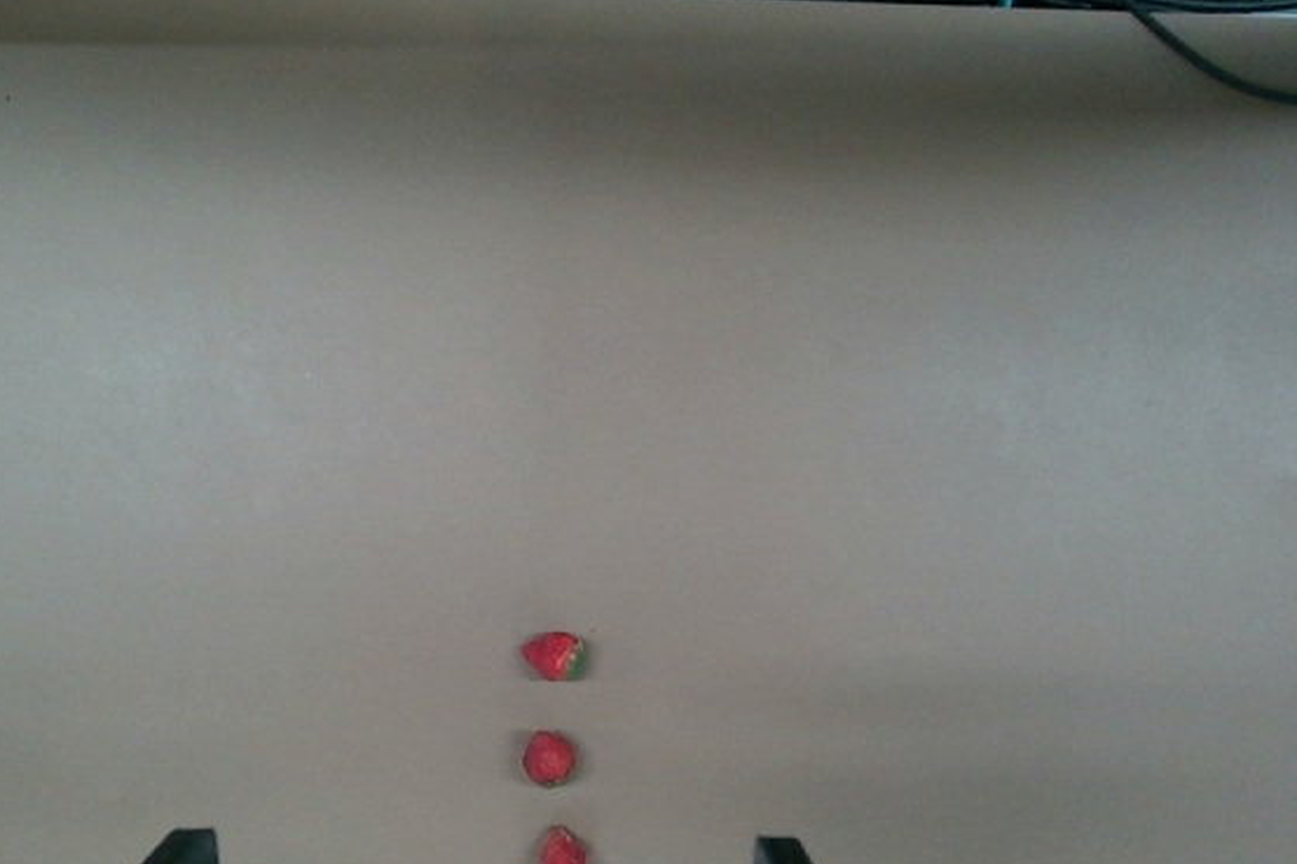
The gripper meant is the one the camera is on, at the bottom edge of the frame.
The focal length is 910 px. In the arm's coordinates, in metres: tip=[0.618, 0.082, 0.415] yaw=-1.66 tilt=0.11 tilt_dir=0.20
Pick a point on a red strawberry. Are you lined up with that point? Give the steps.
Red strawberry: at (556, 654)
Where the gripper would land: (552, 610)
Gap right in the image ≈ 0.003 m
Gap up in the image ≈ -0.024 m
Image right, in the arm's axes = (cos(yaw), sin(yaw)) = (cos(-1.66), sin(-1.66)) = (-0.089, -0.996)
Image up, in the arm's axes = (-sin(yaw), cos(yaw)) = (0.996, -0.089)
Move = gap right · image right + gap up · image up = 0.003 · (-0.089, -0.996) + (-0.024) · (0.996, -0.089) = (-0.024, -0.001) m
Target = tip + move = (0.618, 0.082) + (-0.024, -0.001) = (0.594, 0.081) m
Length of the move = √((-0.024)² + (-0.001)²) = 0.024 m
Lined up (within 0.02 m)? 0.024 ≥ 0.02, so no
